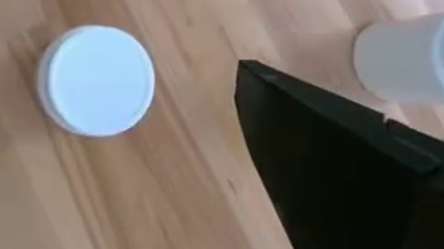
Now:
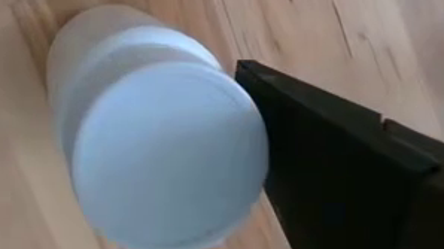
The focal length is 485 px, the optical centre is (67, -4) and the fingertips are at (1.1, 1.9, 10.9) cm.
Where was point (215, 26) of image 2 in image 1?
[143, 46]
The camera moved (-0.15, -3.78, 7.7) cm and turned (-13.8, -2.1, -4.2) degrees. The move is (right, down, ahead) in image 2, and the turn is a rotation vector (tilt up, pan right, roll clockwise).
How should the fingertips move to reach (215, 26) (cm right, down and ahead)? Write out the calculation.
Match in image 1: (143, 46)
Lens distortion: small
Corrected for the turn = (143, 46) rotated by (13.8, 2.1, 4.2) degrees = (162, -65)
Parallax in y = -65 - 26 = -91 px
Pixels from centre = -65 - (-4) = -61 px
Depth = (focal length * move down - pixels from centre * move ahead) / parallax = (485 * (-3.78) - (-61) * 7.7) / (-91) = (-1833.3 - (-469.7)) / (-91) = -1363.6 / (-91) = 15.0 cm
Right of the camera = (x - centre x) * depth / focal length = (215 - 67) * 15.0 / 485 = 4.6 cm
Down from the camera = (y - centre y) * depth / focal length = (26 - (-4)) * 15.0 / 485 = 0.9 cm
From the fingertips = (right, down, depth) - fingertips = (4.6, 0.9, 15.0) - (1.1, 1.9, 10.9) = (3.5, -1.0, 4.1) cm
Would the fingertips close on that exact spot? no
